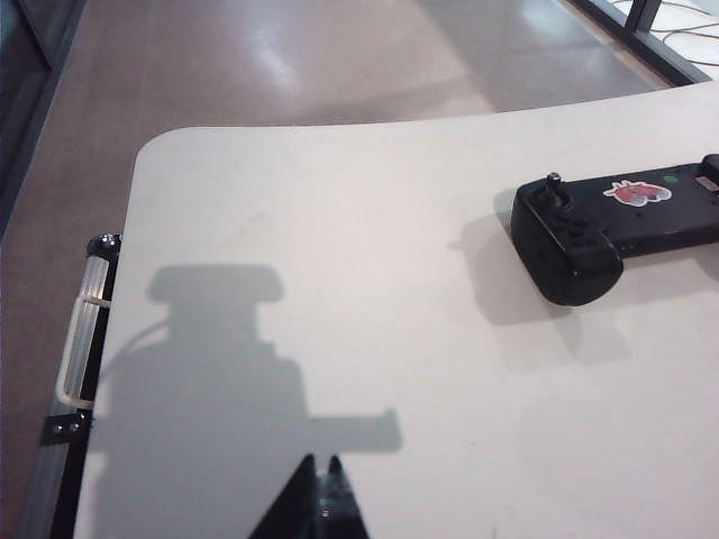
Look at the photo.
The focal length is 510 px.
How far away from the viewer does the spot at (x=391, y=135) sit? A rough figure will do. I'd say 50 centimeters.
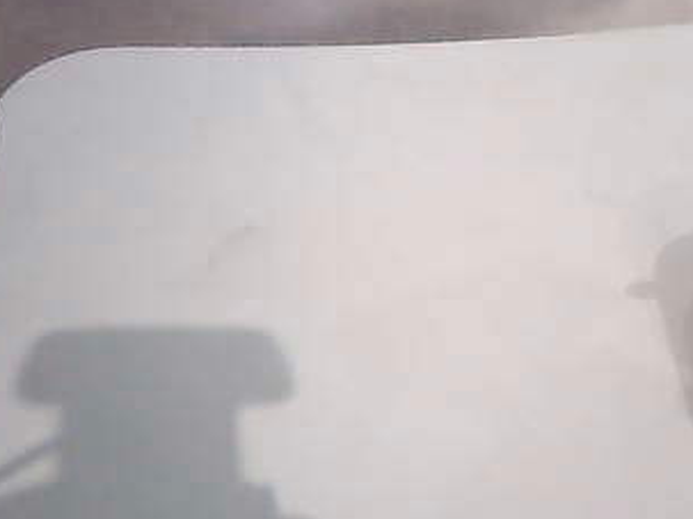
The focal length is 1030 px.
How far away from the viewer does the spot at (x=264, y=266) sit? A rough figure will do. I'd say 41 centimeters.
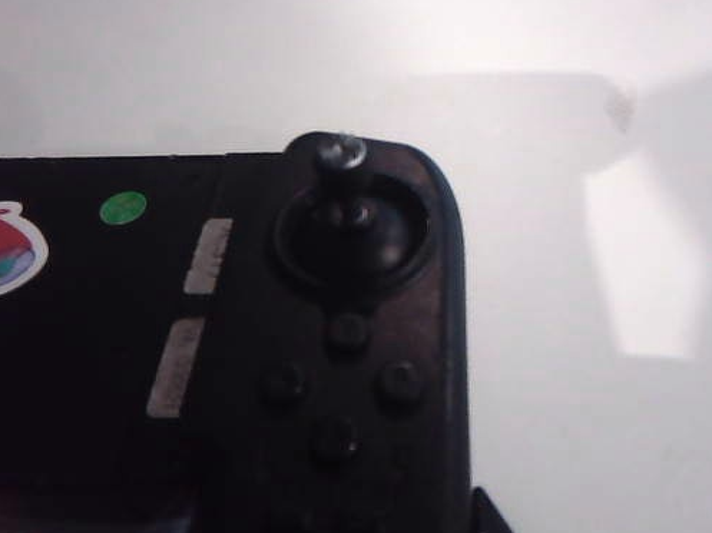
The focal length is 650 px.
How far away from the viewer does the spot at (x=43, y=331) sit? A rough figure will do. I'd say 13 centimeters.
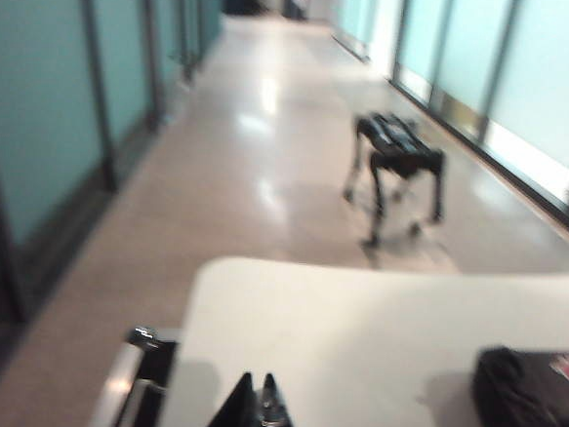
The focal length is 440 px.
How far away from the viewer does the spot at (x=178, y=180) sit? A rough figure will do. I'd say 252 centimeters.
